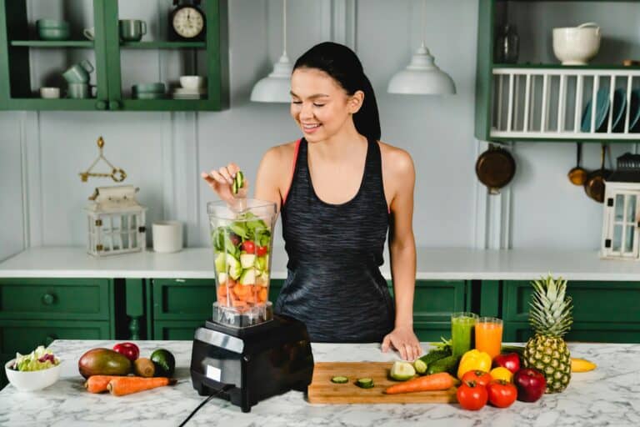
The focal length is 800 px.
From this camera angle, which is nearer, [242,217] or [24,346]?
[242,217]

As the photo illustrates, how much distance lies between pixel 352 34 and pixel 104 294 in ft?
5.63

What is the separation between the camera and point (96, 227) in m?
3.79

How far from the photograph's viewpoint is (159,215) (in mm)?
4102

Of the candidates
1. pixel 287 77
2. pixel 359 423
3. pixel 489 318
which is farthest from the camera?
pixel 287 77

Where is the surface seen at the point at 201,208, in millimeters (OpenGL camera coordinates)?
(-606, 28, -4090)

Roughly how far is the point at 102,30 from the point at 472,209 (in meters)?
2.00

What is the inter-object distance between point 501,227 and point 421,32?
106cm

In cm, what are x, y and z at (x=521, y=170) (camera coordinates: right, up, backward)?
(102, 22, -407)

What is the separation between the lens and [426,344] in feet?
7.81

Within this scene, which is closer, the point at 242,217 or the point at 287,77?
the point at 242,217

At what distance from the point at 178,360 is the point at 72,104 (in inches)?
75.6

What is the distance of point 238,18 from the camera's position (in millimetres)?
3941

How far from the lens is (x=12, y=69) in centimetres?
374

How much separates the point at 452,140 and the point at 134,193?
161 cm

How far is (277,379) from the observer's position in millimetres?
1914

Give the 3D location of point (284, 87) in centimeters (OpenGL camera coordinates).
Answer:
(-16, 56, -355)

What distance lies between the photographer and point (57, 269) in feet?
11.7

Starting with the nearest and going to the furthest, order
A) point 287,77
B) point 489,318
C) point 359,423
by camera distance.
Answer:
point 359,423
point 489,318
point 287,77

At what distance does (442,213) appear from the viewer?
4105 millimetres

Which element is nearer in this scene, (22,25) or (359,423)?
(359,423)

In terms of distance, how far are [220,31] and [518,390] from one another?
2356 millimetres

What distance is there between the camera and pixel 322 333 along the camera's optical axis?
2.48 meters
